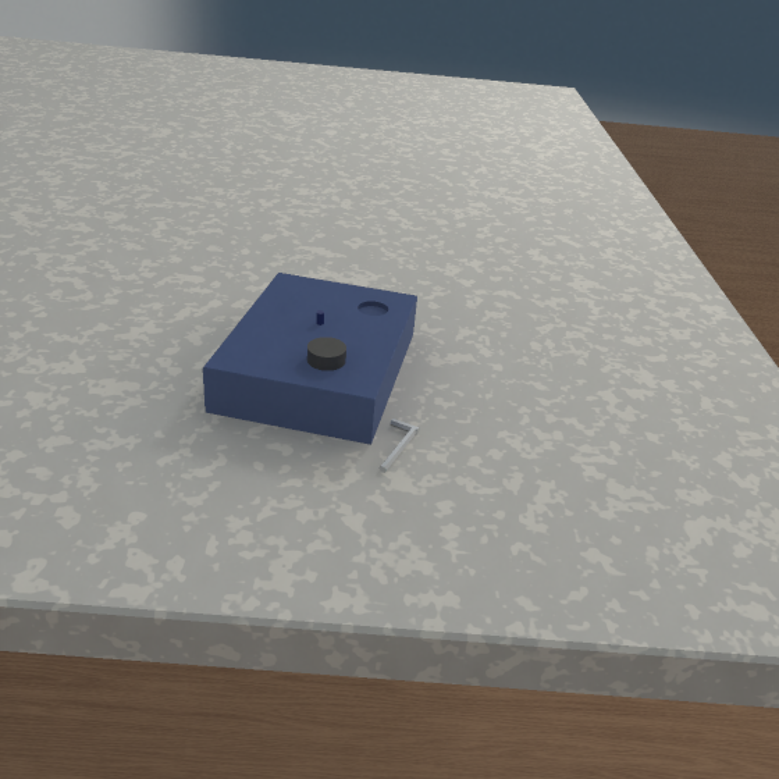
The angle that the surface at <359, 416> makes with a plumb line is 0°.
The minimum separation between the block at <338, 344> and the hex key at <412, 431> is 0.6 cm.
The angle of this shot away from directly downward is 56°.
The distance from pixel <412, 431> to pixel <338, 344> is 5.7 cm.
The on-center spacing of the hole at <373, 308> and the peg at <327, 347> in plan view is 6.3 cm.
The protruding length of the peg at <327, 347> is 0.8 cm.
